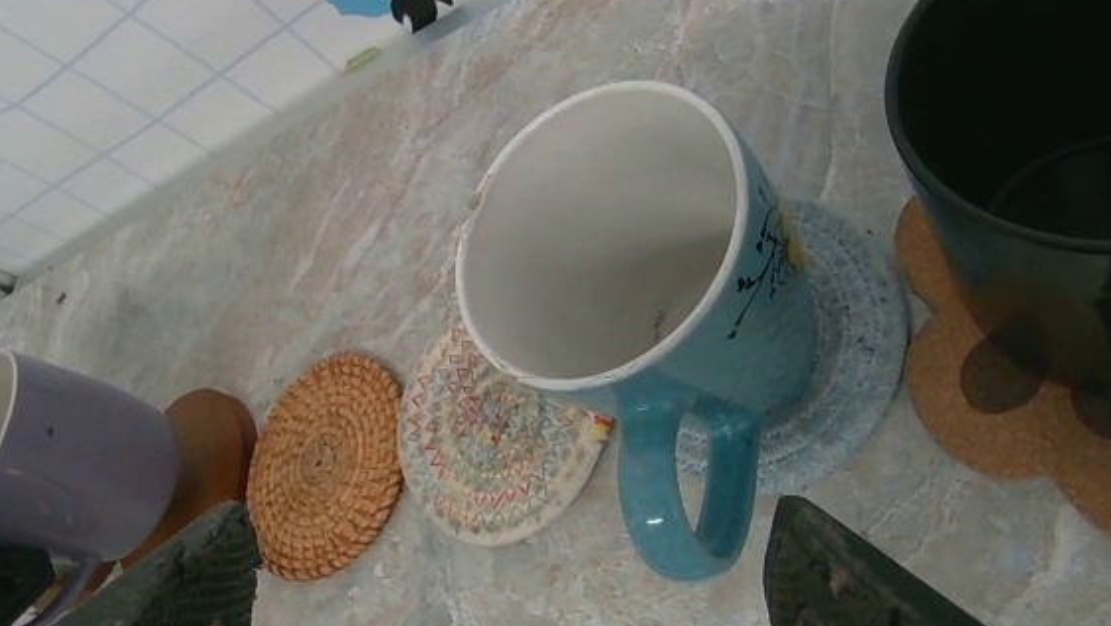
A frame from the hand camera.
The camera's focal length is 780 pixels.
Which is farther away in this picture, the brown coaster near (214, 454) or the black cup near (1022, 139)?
The brown coaster
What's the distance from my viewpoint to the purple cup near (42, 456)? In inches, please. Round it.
Approximately 13 inches
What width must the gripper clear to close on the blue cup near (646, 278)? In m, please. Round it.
Approximately 0.07 metres
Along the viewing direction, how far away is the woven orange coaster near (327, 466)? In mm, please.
Approximately 366 millimetres
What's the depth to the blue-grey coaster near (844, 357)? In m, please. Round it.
Approximately 0.24 metres
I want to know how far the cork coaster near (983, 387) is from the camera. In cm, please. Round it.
Approximately 22 centimetres
